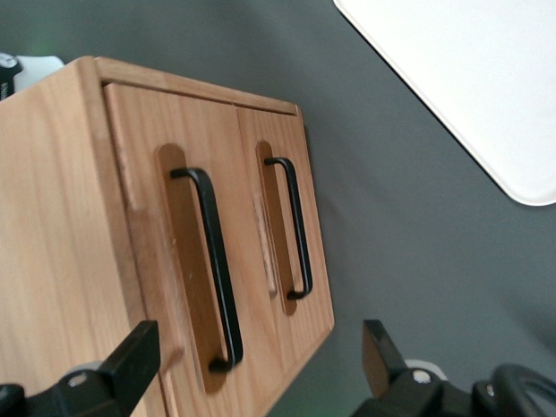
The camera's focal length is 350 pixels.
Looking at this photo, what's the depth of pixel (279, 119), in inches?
Its depth is about 17.7 in.
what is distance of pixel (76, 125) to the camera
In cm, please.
Somewhere near 22.9 cm.
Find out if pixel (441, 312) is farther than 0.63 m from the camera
no
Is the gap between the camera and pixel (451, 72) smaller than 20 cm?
no
